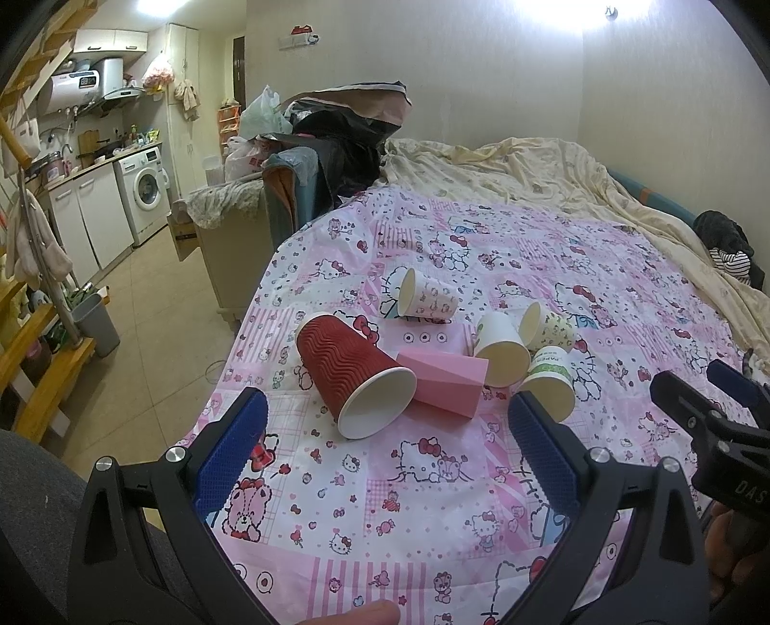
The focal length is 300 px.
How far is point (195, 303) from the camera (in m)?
1.225
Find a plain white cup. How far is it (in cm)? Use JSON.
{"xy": [498, 341], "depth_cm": 30.7}
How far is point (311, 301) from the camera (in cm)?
42.7
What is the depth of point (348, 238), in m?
0.554
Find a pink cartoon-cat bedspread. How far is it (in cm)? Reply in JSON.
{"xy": [429, 515], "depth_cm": 20.1}
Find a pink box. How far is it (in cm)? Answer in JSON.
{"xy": [450, 381], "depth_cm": 28.0}
